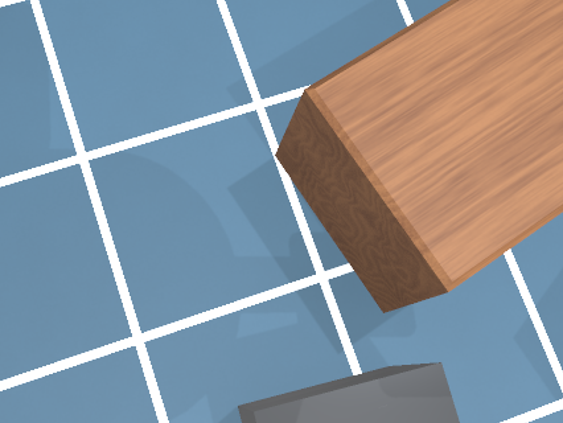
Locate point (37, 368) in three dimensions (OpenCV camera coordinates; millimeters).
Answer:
(-64, 41, 204)

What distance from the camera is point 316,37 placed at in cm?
23.4

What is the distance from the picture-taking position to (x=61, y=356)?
20.5 centimetres

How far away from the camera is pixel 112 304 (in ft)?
0.688

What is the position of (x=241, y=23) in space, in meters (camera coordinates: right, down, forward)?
(-0.012, -0.057, 0.232)

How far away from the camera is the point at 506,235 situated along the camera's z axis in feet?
0.557

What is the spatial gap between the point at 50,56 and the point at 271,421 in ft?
0.405

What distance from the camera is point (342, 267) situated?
22.0 cm

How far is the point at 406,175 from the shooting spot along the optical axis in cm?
17.0

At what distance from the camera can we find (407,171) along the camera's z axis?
17.0cm

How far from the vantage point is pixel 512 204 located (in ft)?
0.562

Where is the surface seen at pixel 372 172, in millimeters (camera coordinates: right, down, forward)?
(19, -8, 169)

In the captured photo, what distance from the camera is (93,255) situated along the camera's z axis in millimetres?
212

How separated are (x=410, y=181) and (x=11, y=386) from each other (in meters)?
0.116
